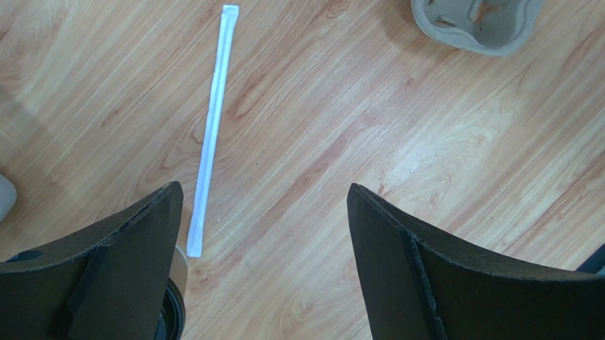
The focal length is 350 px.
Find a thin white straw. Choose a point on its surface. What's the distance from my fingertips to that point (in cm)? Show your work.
Where the fingertips would meet: at (264, 192), depth ≈ 14.9 cm
Thin white straw: at (231, 10), depth ≈ 31.9 cm
Forward = object depth - fingertip depth = 31.9 - 14.9 = 17.0 cm
Right of the fingertips ≈ -3.1 cm
Down from the fingertips ≈ -14.7 cm
Straight-line distance = √(forward² + right² + down²) = √(17.0² + (-3.1)² + (-14.7)²) = 22.7 cm
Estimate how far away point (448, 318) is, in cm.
6.7
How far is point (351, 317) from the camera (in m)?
0.353
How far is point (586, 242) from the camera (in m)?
0.350
